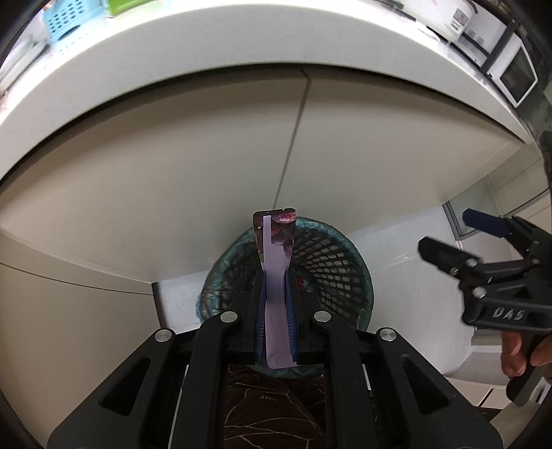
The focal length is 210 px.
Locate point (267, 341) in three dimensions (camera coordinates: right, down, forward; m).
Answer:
(-0.004, 0.072, 0.121)

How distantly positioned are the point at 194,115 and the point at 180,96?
0.022 metres

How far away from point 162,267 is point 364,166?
20.78 inches

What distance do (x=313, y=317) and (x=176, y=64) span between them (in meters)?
0.132

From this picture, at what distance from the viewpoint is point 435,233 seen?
101.0cm

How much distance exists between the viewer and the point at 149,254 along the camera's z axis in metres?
0.383

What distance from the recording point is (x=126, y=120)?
0.109 meters

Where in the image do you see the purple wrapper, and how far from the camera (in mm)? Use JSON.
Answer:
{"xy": [276, 273], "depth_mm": 125}

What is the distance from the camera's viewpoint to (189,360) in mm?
63

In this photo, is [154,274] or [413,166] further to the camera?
[154,274]

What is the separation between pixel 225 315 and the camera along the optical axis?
0.077m

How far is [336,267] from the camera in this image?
422mm

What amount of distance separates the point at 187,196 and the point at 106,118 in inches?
5.66

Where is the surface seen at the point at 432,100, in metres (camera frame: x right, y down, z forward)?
(0.177, -0.141, 0.155)

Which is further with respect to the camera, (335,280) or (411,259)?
(411,259)

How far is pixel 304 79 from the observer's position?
0.127m

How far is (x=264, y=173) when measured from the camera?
24.0cm

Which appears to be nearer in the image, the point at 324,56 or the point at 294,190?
the point at 324,56
